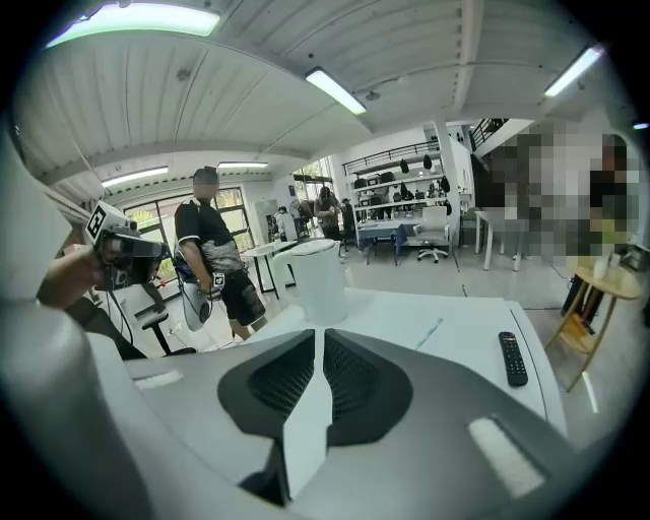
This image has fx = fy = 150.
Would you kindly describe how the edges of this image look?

The corners are dark and the view is curved, as with a fisheye lens.

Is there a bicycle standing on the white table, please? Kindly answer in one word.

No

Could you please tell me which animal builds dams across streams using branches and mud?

The beaver

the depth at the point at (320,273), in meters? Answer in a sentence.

The point at (320,273) sits about 0.41 metres away.

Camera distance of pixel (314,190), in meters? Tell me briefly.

Depth: 5.39 metres.

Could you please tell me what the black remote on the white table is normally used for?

Controlling a device from a distance

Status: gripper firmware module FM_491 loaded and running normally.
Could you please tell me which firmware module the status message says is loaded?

FM_491

